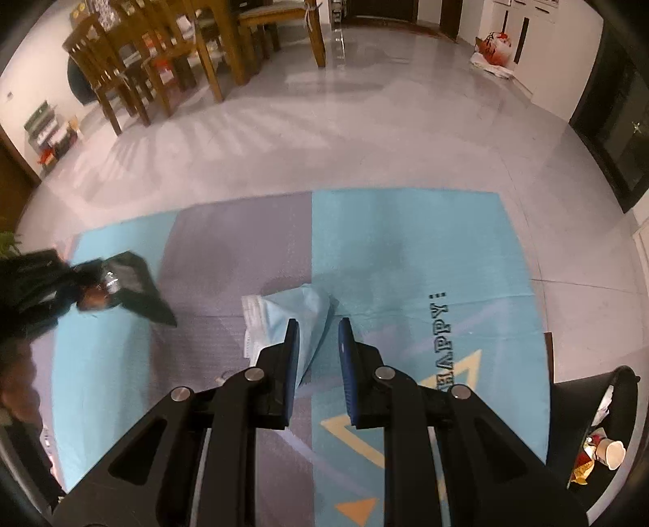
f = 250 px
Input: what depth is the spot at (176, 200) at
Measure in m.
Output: approximately 0.723 meters
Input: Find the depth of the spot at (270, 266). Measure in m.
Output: approximately 0.232 meters
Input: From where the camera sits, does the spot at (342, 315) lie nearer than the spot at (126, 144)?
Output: yep
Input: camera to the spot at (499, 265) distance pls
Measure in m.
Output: approximately 0.215 meters
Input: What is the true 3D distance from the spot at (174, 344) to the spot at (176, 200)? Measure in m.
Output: approximately 0.693 meters
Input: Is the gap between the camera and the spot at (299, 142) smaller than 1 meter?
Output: yep
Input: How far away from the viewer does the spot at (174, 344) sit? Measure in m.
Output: approximately 0.202 meters
